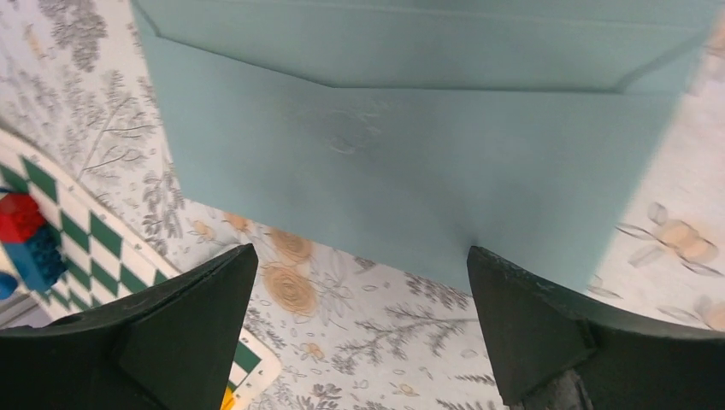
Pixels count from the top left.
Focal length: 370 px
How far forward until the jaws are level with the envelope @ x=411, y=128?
3.2 cm.
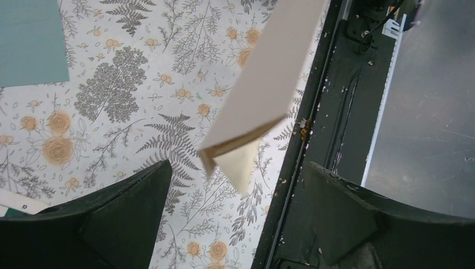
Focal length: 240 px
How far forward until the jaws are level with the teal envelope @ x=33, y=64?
22.3 cm.
